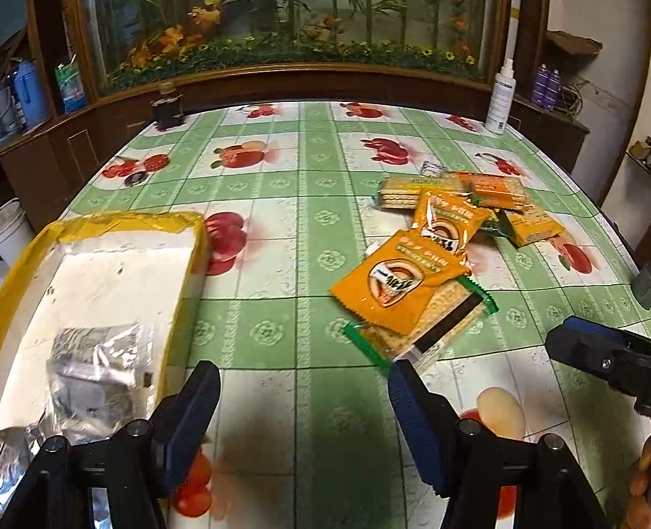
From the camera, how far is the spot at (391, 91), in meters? 1.138 m.
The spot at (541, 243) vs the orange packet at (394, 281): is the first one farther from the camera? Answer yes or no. Yes.
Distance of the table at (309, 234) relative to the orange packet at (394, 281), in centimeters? 10.1 cm.
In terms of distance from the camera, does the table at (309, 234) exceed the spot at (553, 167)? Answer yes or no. No.
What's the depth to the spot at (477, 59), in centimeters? 106.9 cm.
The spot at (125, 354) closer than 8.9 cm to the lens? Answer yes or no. No.
